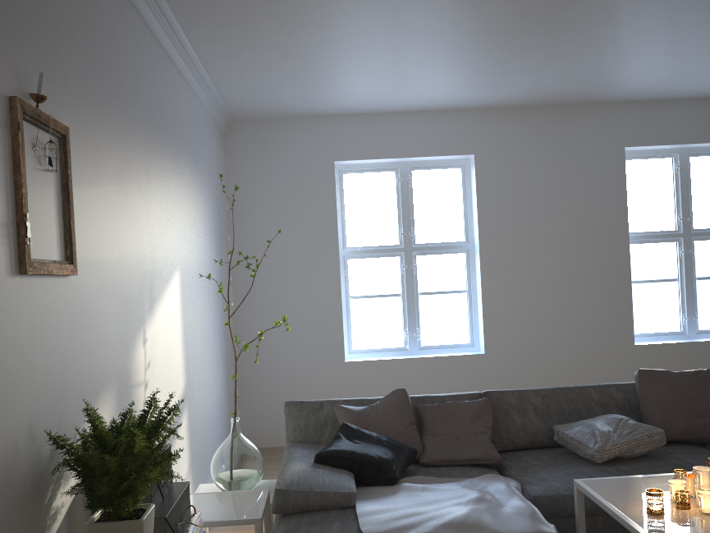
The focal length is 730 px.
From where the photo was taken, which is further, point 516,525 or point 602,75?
point 602,75

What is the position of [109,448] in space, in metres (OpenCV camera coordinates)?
(-0.70, 0.52, 2.07)

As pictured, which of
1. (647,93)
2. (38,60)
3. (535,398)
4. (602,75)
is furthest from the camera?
(647,93)

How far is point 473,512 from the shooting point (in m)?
2.80

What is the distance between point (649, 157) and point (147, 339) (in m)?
5.06

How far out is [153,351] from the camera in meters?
3.30

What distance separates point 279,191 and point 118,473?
4.43 m

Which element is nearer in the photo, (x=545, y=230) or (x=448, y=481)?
(x=448, y=481)

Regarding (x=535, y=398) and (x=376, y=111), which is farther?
(x=376, y=111)

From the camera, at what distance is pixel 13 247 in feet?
6.18

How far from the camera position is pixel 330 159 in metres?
6.22

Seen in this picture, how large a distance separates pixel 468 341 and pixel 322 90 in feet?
8.43

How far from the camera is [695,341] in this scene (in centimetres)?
633

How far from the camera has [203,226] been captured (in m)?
4.94

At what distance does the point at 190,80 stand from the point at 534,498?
3203 millimetres

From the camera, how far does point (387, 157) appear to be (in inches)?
246

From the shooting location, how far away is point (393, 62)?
15.7 ft

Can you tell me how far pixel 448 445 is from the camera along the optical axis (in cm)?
371

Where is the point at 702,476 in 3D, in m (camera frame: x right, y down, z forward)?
(1.22, 0.74, 2.55)

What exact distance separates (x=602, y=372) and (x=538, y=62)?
278 cm

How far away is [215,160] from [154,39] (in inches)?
77.4

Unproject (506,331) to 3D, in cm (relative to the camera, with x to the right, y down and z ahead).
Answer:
(130, 56, 625)

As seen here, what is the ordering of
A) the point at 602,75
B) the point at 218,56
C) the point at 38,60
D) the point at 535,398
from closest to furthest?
1. the point at 38,60
2. the point at 535,398
3. the point at 218,56
4. the point at 602,75
